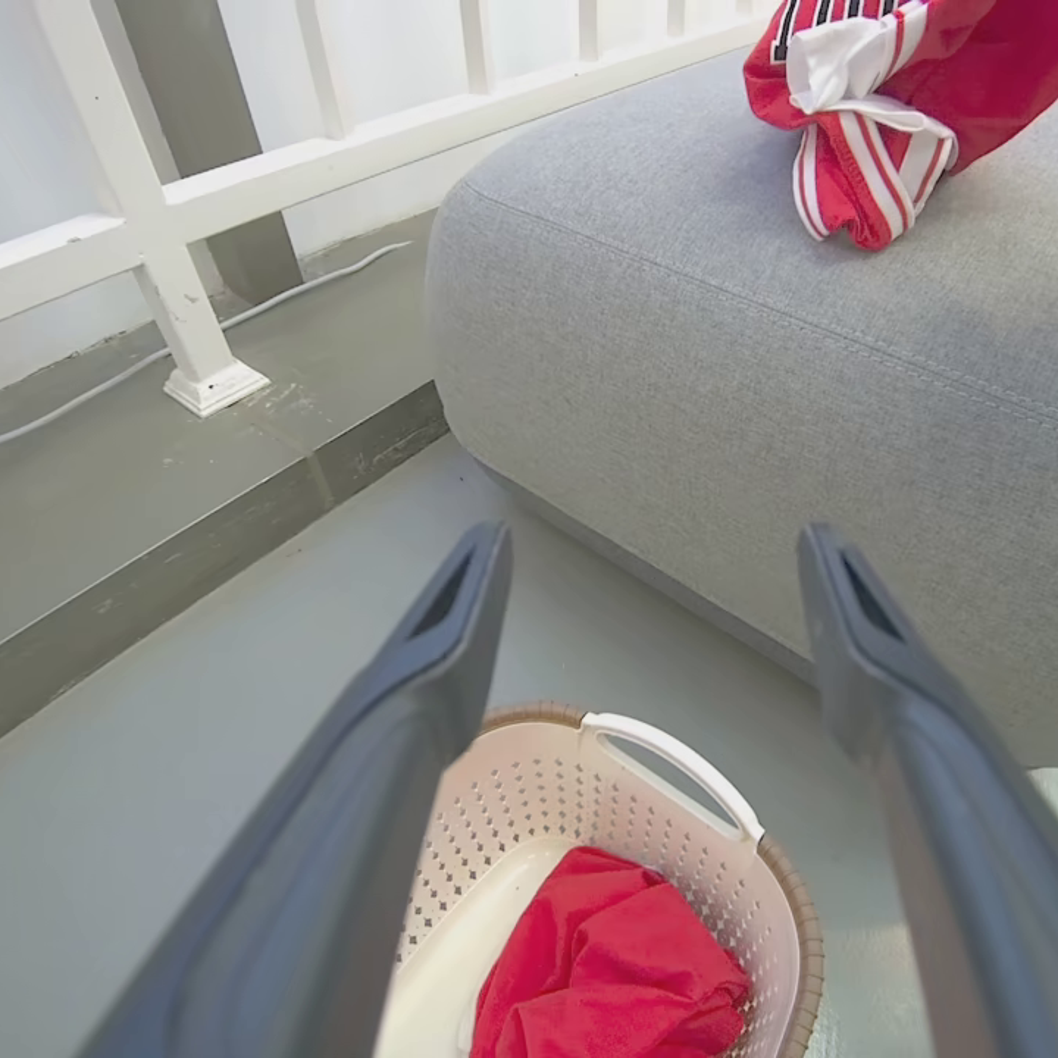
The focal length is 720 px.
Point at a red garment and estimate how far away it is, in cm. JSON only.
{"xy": [614, 982], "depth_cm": 36.9}
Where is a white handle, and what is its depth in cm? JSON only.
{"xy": [614, 725], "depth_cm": 38.0}
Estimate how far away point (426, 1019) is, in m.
0.406
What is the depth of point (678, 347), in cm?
40.3
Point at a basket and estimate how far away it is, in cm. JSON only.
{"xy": [544, 791], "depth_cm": 44.3}
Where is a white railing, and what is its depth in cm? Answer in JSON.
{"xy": [27, 281], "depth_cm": 52.3}
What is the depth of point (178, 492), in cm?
60.5
